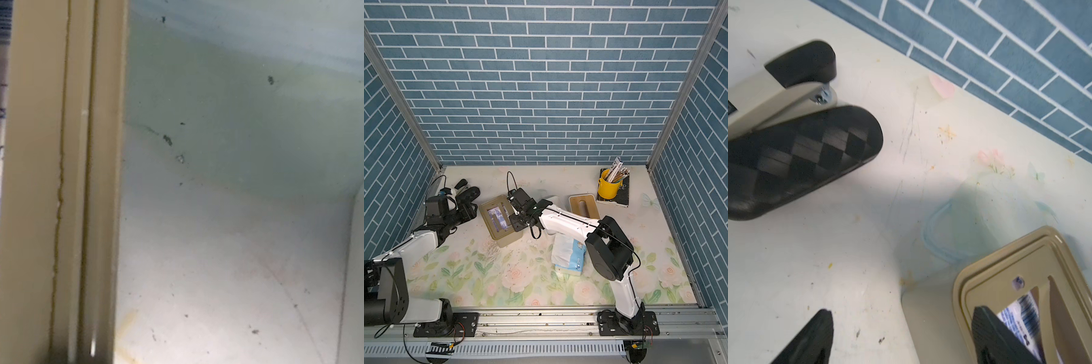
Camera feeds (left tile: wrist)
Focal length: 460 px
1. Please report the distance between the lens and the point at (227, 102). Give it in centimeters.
20.3 centimeters
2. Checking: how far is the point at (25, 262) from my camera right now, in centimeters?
9.9 centimeters
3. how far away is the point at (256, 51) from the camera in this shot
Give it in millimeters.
206 millimeters
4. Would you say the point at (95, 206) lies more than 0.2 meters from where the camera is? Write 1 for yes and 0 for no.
0
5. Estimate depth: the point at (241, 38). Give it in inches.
8.1 inches
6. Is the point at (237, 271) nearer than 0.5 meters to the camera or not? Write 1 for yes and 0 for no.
1
